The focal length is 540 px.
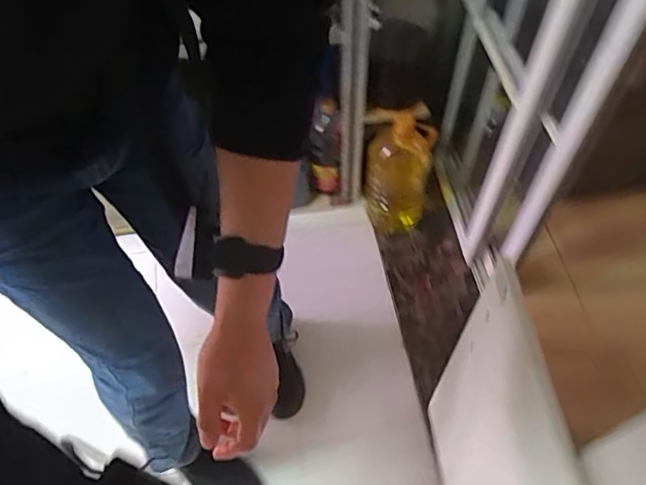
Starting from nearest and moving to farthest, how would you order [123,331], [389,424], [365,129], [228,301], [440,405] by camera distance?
[228,301] → [123,331] → [440,405] → [389,424] → [365,129]

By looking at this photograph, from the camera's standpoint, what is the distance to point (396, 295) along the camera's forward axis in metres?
1.403

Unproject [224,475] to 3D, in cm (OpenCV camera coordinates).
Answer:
(-20.8, 49.6, 112.8)

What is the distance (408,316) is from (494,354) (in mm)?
695

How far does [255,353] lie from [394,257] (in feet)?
3.310

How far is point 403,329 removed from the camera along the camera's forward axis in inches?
52.98

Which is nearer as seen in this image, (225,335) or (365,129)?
(225,335)

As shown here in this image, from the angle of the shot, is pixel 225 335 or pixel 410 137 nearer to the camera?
pixel 225 335

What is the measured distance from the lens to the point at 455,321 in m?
1.356

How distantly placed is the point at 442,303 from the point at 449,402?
472mm

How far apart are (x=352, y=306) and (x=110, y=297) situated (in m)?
0.804

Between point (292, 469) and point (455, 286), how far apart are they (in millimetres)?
621

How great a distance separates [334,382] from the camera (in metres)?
1.329

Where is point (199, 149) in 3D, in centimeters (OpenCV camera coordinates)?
(-15.3, -11.6, 71.8)

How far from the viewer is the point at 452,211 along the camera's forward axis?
59.91 inches

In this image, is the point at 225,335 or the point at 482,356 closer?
the point at 225,335

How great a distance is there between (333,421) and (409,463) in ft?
0.686

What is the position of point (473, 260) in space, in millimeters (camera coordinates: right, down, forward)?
(404, 49, 1410)

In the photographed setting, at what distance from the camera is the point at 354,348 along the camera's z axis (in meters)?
1.360

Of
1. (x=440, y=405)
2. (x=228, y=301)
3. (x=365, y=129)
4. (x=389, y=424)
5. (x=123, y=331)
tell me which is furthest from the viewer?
(x=365, y=129)

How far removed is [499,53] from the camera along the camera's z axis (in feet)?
3.691

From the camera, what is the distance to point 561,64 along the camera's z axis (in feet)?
3.028

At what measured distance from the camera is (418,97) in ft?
4.408
